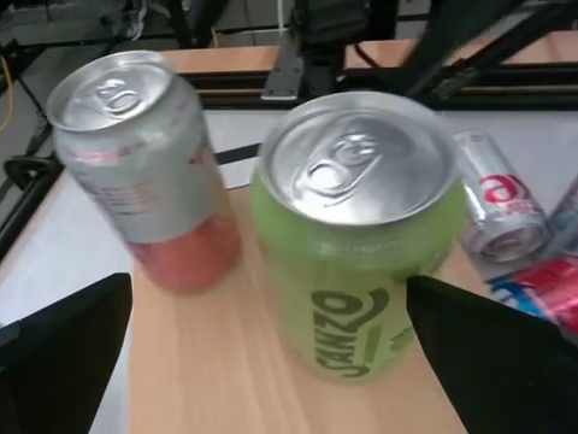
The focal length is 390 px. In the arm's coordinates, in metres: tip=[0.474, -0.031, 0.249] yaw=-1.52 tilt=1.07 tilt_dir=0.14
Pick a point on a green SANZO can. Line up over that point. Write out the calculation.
Green SANZO can: pixel (359, 209)
Where the gripper would land: (292, 401)
Offset right in the image ≈ 0.026 m
Offset up in the image ≈ 0.012 m
Image right, in the arm's axes = (cos(yaw), sin(yaw)) = (cos(-1.52), sin(-1.52)) = (0.051, -0.999)
Image up, in the arm's axes = (-sin(yaw), cos(yaw)) = (0.999, 0.051)
Move = offset right × image right + offset up × image up = 0.026 × (0.051, -0.999) + 0.012 × (0.999, 0.051) = (0.013, -0.025) m
Goal = tip + move = (0.474, -0.031) + (0.013, -0.025) = (0.487, -0.056) m
Distance to move = √(0.013² + (-0.025)²) = 0.028 m
Lined up before moving (within 0.02 m)? 0.028 ≥ 0.02, so no
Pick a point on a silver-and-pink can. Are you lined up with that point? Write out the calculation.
Silver-and-pink can: pixel (135, 152)
Where the gripper would land: (292, 401)
Offset right in the image ≈ -0.048 m
Offset up in the image ≈ 0.061 m
Image right, in the arm's axes = (cos(yaw), sin(yaw)) = (cos(-1.52), sin(-1.52)) = (0.051, -0.999)
Image up, in the arm's axes = (-sin(yaw), cos(yaw)) = (0.999, 0.051)
Move = offset right × image right + offset up × image up = -0.048 × (0.051, -0.999) + 0.061 × (0.999, 0.051) = (0.058, 0.051) m
Goal = tip + move = (0.474, -0.031) + (0.058, 0.051) = (0.532, 0.020) m
Distance to move = √(0.058² + 0.051²) = 0.077 m
Lined up (within 0.02 m)? 0.077 ≥ 0.02, so no
